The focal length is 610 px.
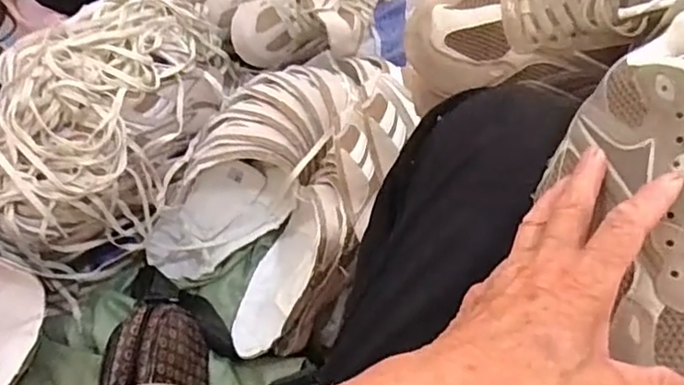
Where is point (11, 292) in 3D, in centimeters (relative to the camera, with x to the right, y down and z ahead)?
(-35.0, 10.6, 64.1)

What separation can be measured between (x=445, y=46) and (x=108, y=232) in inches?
19.87

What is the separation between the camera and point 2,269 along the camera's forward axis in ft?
2.05

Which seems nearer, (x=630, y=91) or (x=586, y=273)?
(x=586, y=273)

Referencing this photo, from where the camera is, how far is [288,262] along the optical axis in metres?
0.81

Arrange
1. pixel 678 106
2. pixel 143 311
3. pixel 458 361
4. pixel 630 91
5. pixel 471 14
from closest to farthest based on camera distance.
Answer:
pixel 458 361
pixel 678 106
pixel 630 91
pixel 471 14
pixel 143 311

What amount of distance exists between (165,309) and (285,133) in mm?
261

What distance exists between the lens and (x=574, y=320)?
25.0 centimetres

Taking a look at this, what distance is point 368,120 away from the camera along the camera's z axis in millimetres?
706

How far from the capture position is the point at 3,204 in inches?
27.30

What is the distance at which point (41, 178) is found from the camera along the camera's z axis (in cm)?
68.8

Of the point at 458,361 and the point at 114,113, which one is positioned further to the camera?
the point at 114,113

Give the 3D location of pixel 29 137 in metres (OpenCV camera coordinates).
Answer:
(-0.346, -0.061, 0.669)

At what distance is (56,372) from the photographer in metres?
0.76

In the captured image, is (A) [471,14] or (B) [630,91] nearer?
(B) [630,91]

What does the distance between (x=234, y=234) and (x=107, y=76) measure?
0.882ft

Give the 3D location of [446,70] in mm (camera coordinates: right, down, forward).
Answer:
(84, -98, 487)

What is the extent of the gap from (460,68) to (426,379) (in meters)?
0.30

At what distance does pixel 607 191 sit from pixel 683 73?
6.9 cm

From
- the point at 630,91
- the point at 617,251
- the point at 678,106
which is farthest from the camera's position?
the point at 630,91

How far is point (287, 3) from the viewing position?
889 millimetres

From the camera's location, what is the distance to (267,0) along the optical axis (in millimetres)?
894

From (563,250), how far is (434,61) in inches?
9.77
